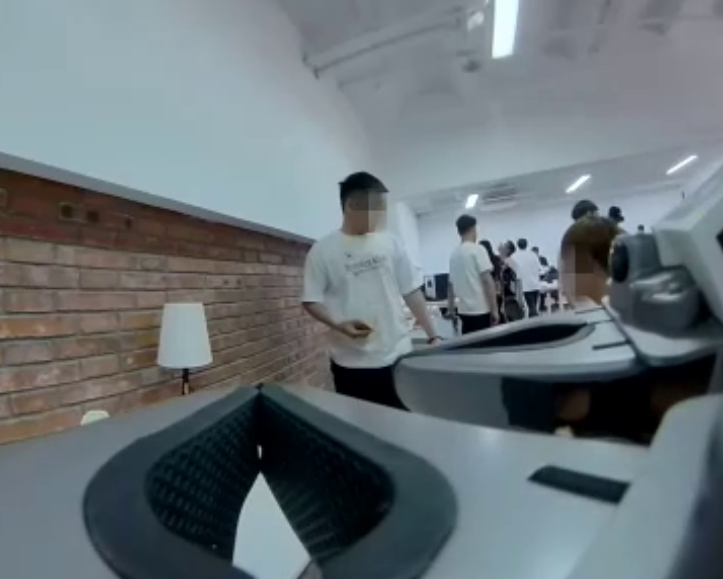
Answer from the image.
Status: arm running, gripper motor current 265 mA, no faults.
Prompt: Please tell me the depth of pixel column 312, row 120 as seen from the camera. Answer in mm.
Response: Somewhere near 1825 millimeters.

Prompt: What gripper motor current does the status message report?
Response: The status message reports a gripper motor current of 265 mA.

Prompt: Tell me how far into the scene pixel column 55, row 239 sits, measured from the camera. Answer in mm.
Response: I'd estimate 467 millimeters.

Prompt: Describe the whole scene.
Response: A dark gripper with textured inner faces is in the foreground, in a room with white upper walls and a brick lower wall. A person in a white T-shirt stands near grey robotic equipment, and a lamp with a white shade is on the left. More people are gathered in the background under ceiling lights.

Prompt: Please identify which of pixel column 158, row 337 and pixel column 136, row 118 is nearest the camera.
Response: Pixel column 136, row 118 is closer to the camera.

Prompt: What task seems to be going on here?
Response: No clear task can be made out, as the gripper isn't visibly holding anything and people are just standing around the equipment.

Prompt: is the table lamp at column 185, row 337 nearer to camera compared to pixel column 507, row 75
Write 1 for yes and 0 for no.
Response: 1

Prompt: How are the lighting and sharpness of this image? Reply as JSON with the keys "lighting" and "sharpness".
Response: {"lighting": "bright indoor light with ceiling tube lights on", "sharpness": "somewhat soft, with little fine detail"}

